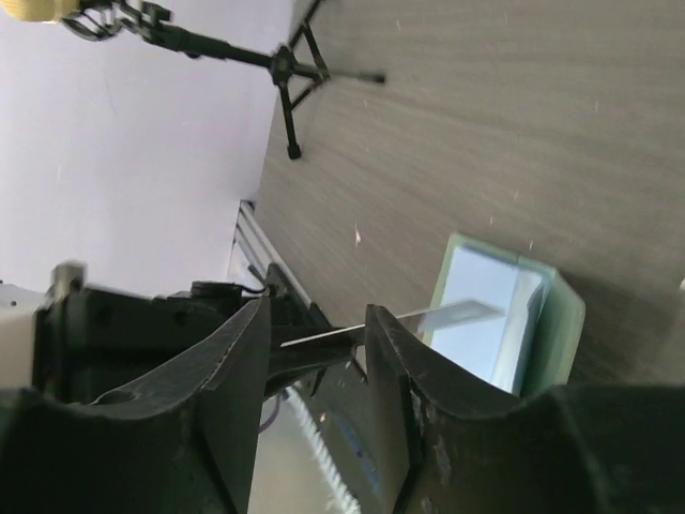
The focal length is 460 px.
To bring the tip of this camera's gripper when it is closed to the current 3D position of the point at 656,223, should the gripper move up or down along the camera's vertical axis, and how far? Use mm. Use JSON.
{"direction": "up", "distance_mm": 32}

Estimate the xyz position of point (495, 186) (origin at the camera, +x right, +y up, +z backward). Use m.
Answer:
(0.095, 0.044, -0.293)

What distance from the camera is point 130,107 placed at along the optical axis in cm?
64.5

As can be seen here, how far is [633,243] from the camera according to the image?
21.8 cm

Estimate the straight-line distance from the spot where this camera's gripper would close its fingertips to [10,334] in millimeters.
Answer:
106

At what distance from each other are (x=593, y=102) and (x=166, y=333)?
0.234m

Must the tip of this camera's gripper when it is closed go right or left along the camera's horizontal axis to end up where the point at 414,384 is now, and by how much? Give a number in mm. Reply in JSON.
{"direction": "right", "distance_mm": 22}

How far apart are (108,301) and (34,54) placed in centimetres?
56.8

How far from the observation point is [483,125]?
30.5cm

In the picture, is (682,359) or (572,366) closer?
(682,359)

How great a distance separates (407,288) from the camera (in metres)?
0.368

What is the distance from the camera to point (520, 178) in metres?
0.277

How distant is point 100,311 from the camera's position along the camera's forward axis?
0.568 ft

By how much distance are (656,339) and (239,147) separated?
0.649 meters

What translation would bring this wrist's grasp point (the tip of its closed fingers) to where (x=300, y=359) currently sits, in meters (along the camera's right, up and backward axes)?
(-0.010, -0.029, -0.059)

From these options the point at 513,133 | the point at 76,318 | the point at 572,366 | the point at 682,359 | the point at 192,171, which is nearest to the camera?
the point at 76,318

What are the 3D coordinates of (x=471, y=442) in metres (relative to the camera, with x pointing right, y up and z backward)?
(0.013, -0.019, -0.048)

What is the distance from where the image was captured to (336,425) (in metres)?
0.447

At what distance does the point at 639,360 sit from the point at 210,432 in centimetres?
20.9

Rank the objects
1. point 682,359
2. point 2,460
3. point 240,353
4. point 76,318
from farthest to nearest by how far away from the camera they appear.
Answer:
point 682,359
point 76,318
point 240,353
point 2,460

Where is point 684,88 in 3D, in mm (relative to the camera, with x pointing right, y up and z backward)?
(146, 72, -203)

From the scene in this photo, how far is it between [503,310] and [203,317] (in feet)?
0.550

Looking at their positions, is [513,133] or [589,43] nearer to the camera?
[589,43]

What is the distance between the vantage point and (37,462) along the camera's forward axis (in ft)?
0.113

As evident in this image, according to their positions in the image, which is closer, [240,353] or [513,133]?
[240,353]

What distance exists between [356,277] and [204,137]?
1.339 ft

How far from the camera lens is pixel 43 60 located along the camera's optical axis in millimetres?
577
